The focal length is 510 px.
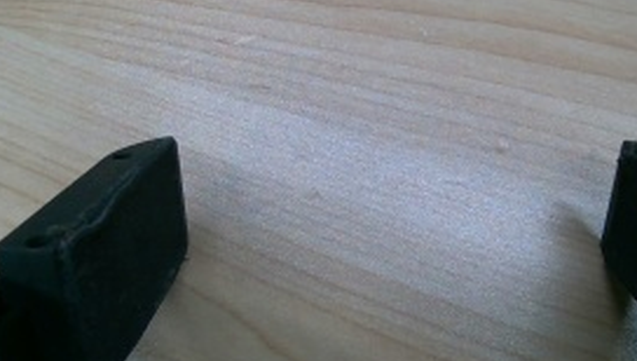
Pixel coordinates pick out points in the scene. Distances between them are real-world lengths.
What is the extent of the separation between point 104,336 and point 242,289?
1.39 inches

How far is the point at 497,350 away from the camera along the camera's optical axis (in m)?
0.091

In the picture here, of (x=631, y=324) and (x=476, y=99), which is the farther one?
(x=476, y=99)

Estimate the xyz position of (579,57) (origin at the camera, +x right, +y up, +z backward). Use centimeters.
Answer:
(6.2, 2.9, -11.5)

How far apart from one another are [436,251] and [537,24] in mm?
64

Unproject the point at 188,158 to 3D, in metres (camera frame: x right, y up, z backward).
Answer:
(-0.028, 0.005, -0.111)

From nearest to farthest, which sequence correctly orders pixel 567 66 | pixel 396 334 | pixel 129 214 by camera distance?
1. pixel 129 214
2. pixel 396 334
3. pixel 567 66

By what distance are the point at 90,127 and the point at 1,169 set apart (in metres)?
0.019

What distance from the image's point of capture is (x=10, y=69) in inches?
4.81

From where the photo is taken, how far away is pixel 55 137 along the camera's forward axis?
114mm

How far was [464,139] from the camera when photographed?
10.8cm

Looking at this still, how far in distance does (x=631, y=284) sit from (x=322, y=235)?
2.25 inches

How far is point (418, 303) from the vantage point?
3.77 inches

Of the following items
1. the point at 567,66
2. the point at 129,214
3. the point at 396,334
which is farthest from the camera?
the point at 567,66

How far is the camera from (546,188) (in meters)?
0.103

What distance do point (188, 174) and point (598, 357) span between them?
86 millimetres

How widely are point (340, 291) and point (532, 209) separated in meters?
0.042

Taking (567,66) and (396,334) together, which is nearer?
(396,334)

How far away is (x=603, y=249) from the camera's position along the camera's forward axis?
9.6cm

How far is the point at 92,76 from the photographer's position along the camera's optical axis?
12.0cm

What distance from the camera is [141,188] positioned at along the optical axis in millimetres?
76

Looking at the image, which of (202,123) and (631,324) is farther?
(202,123)

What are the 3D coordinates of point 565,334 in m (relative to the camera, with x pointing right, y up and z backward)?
(0.045, -0.028, -0.092)
